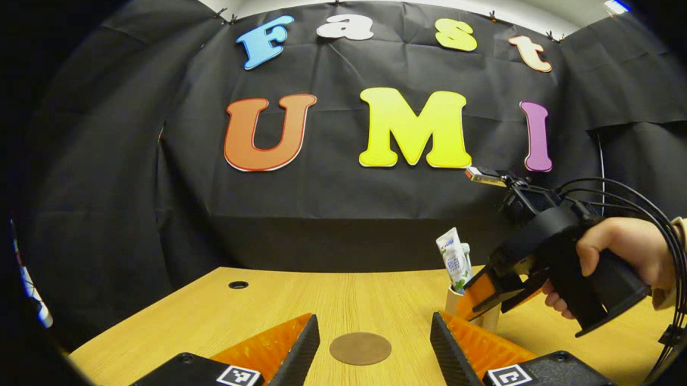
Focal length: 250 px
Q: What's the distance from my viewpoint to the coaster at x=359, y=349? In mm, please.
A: 265 mm
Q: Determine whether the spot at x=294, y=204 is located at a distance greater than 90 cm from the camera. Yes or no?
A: no
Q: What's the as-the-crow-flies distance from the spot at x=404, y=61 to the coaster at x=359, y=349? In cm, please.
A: 91.1 cm
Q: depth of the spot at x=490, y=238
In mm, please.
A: 627 mm
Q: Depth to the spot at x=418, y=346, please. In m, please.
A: 0.260 m
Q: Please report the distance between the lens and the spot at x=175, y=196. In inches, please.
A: 24.1 in
